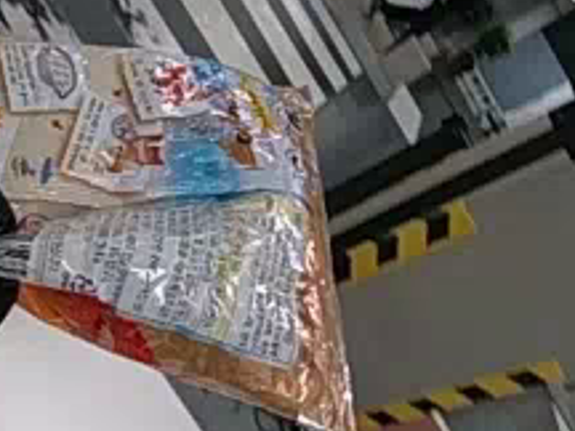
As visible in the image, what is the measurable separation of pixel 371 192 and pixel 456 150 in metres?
0.303

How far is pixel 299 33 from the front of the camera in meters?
4.643

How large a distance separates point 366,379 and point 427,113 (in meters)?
7.176

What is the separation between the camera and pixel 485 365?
86.08 inches

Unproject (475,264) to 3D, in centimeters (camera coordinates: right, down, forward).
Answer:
(63.9, 17.6, 212.9)

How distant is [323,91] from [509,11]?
36.857 feet

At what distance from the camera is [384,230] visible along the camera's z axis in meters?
1.316

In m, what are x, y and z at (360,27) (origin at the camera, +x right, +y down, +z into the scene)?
(0.778, -2.093, 6.820)

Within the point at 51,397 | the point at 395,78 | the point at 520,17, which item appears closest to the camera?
the point at 51,397

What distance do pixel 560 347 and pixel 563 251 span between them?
1.109 feet

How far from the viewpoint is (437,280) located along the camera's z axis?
2.182 metres

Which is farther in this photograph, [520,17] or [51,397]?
[520,17]

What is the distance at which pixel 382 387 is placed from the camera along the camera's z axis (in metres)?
2.328

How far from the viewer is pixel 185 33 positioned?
2794mm

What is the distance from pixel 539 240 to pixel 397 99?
17.360 feet

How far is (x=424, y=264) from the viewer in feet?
7.199

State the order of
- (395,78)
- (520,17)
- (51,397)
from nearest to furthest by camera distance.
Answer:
(51,397), (395,78), (520,17)

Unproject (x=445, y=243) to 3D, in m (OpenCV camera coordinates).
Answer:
(0.536, 0.101, 2.110)

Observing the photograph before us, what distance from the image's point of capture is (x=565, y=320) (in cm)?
206.1

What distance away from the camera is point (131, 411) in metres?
0.464

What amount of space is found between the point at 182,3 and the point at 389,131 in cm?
335.4

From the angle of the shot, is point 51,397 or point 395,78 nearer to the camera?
point 51,397
